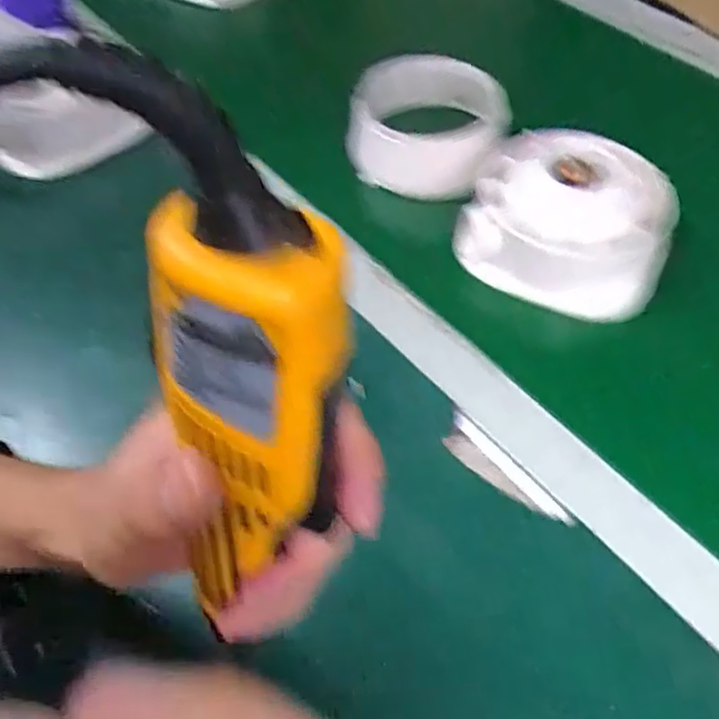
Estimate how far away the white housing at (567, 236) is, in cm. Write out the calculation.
Edge pixels: (474, 185), (668, 258)
Actual size: about 14.9 cm
Apparent size = sqrt((668 - 474)^2 + (258 - 185)^2) = 207 px
Focal length: about 700 px
Depth = focal length * actual size / apparent size = 700 * 14.9 / 207 = 50.4 cm
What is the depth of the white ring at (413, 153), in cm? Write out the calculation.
Edge pixels: (347, 124), (511, 124)
Actual size: about 13.7 cm
Apparent size = 511 - 347 = 164 px
Depth = focal length * actual size / apparent size = 700 * 13.7 / 164 = 58.5 cm
